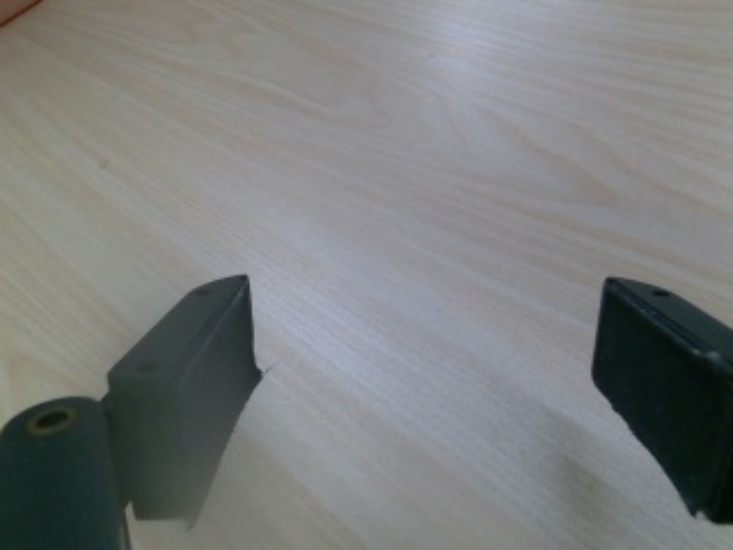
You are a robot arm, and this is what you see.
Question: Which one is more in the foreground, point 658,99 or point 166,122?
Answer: point 658,99

